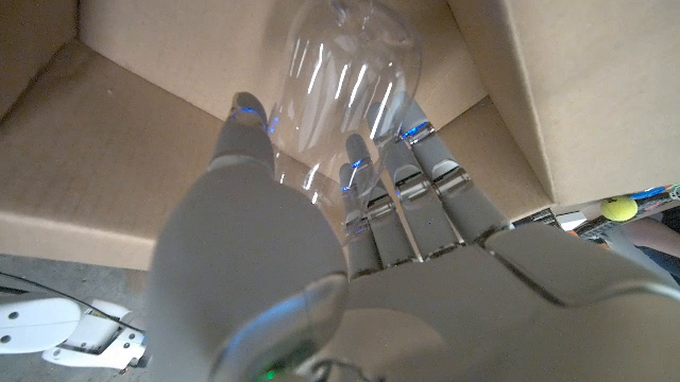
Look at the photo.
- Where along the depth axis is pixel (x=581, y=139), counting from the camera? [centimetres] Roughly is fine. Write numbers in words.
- Twelve centimetres.
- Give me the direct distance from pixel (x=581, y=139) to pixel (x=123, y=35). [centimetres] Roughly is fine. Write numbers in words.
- Twenty-nine centimetres.
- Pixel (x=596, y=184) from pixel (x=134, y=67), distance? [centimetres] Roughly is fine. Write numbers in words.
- Thirty-five centimetres.
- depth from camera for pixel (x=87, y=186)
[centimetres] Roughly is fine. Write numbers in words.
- Fourteen centimetres.
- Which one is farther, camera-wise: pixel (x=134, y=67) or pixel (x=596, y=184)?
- Pixel (x=134, y=67).
